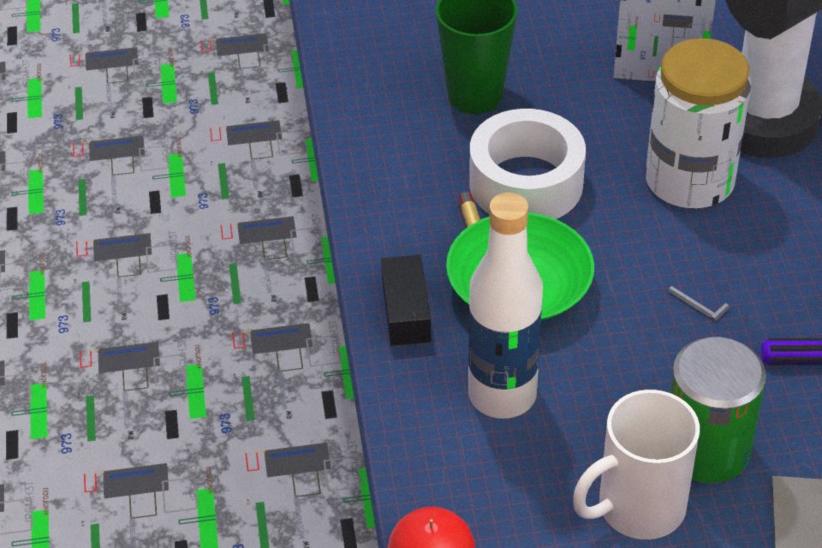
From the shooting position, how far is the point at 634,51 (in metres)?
1.828

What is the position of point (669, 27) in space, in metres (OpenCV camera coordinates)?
(0.257, -0.245, 1.799)

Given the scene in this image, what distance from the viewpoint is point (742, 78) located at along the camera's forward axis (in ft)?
5.358

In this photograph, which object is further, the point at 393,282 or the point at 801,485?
the point at 393,282

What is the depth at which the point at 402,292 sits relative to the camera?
161.9 centimetres

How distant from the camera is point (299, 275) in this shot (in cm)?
256.8

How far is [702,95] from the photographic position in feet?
5.319

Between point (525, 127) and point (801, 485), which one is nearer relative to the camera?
point (801, 485)

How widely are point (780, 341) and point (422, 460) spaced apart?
33.5 cm

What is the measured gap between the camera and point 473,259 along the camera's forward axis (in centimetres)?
167.4

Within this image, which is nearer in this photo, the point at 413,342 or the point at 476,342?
the point at 476,342

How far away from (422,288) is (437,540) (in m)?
0.293

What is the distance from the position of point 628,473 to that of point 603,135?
0.482 metres

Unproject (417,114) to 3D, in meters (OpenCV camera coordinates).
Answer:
(0.006, -0.161, 1.826)

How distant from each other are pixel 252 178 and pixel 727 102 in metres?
1.189

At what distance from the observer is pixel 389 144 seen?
5.894 ft

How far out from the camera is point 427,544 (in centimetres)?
140.2
